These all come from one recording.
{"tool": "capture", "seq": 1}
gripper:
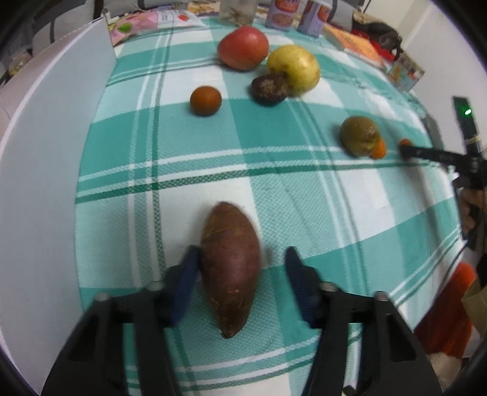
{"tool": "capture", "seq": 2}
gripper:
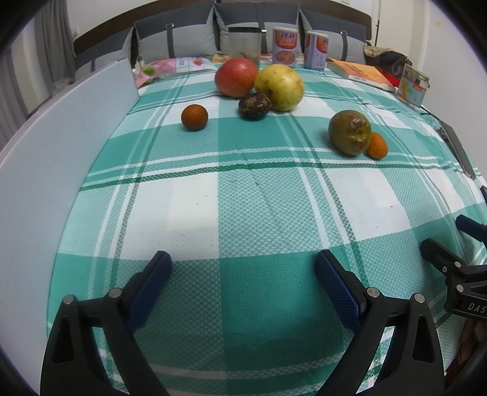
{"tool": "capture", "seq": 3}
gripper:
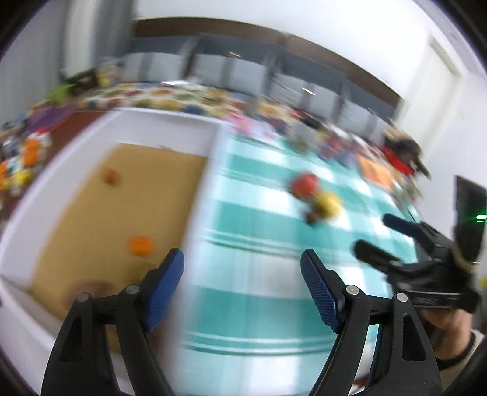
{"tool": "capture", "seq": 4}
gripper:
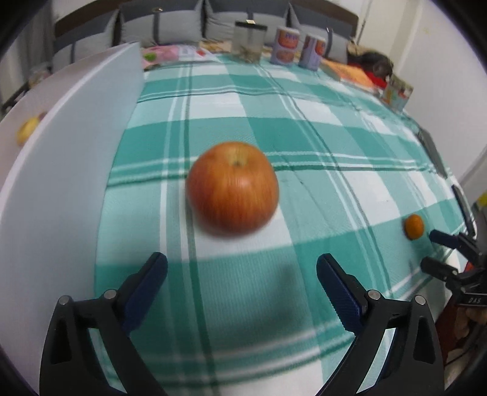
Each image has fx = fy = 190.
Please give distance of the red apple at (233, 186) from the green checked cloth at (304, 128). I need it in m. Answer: 0.188 meters
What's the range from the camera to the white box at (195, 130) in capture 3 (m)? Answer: 0.407 meters
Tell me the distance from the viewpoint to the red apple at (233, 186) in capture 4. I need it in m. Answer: 0.107 meters
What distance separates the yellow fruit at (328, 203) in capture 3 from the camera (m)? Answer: 0.380 meters
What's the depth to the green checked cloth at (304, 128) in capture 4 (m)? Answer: 0.240 meters
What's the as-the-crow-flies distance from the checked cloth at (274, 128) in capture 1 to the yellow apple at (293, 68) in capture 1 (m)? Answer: 0.077 meters
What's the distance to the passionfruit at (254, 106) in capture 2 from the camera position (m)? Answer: 0.198 meters
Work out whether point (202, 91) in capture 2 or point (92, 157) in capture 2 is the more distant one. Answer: Point (202, 91) in capture 2
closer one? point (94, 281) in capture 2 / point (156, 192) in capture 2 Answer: Point (94, 281) in capture 2
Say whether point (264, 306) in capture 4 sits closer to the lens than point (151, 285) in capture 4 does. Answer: No
